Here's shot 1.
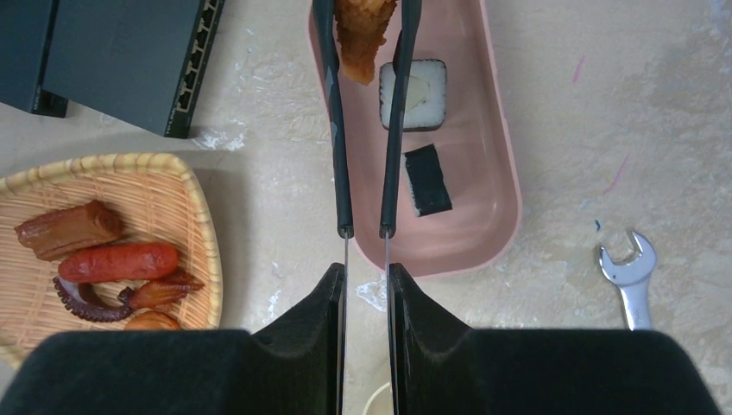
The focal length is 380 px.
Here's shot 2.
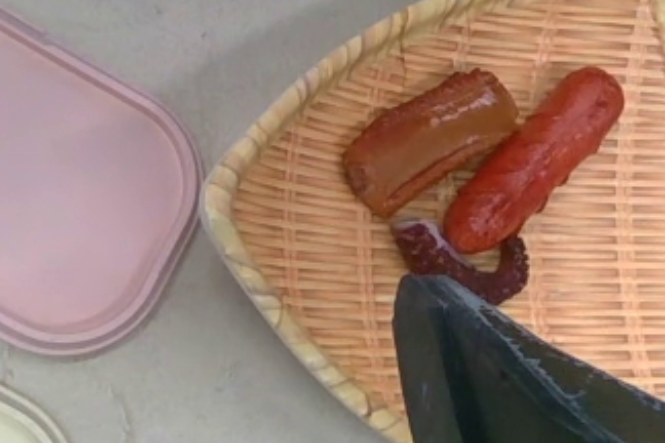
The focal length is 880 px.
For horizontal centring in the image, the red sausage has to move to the left.
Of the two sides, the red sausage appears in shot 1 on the left.
